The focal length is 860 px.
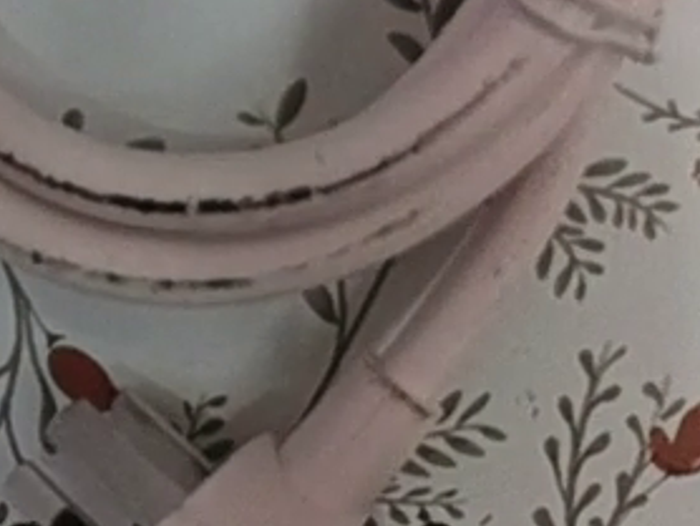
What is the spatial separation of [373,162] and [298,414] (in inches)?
1.76

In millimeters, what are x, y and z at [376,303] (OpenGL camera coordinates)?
(3, -5, -100)

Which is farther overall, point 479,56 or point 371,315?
point 371,315

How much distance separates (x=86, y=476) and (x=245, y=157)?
4.8cm

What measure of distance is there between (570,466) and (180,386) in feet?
0.170

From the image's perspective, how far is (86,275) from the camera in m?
0.080

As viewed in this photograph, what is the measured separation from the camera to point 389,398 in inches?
3.43

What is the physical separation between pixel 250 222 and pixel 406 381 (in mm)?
24

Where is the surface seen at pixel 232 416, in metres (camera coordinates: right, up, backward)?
(-0.014, -0.019, -0.106)

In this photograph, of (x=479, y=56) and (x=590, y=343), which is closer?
(x=479, y=56)

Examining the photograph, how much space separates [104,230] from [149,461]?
0.032 meters

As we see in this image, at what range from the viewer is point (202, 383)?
0.105 meters

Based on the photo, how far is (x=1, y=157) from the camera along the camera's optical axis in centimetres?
7.5

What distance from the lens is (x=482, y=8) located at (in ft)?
0.228

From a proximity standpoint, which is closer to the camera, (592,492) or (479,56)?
(479,56)

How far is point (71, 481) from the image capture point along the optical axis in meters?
0.100

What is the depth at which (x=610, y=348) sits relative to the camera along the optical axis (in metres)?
0.103

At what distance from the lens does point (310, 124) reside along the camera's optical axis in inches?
3.60

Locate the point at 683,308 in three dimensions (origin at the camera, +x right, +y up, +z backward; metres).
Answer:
(0.041, -0.006, -0.101)

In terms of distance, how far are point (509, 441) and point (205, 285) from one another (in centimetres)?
4.9

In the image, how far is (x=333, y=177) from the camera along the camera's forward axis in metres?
0.072
